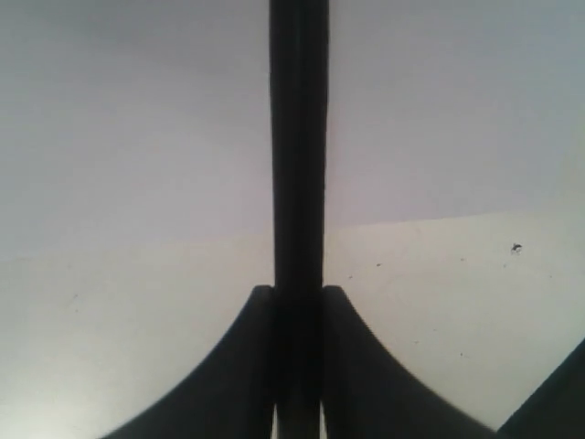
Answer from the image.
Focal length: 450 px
far object the point at (348, 173) vs the point at (175, 377): The point at (175, 377)
Euclidean distance the point at (572, 40) to the point at (348, 173): 8 cm
dist the point at (59, 225) to the point at (69, 340): 6 cm
distance the point at (175, 377) to the point at (464, 31): 18 cm
